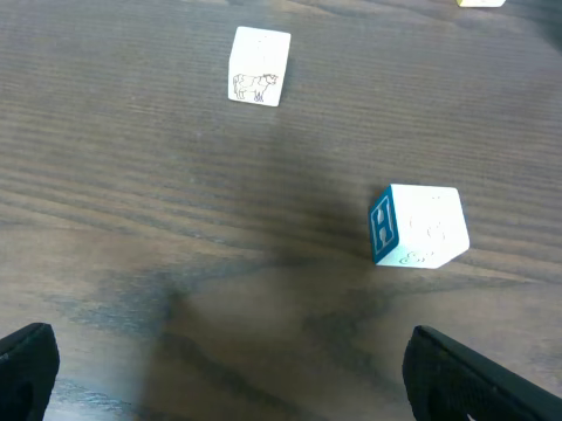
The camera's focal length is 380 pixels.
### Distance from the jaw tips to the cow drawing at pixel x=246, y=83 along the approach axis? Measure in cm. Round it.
About 15 cm.

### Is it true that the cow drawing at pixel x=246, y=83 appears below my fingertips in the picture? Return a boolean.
False.

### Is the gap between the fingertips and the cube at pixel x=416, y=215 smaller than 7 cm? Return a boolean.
false

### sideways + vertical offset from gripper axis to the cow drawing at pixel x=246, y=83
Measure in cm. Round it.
Move 1 cm to the right and 4 cm up.

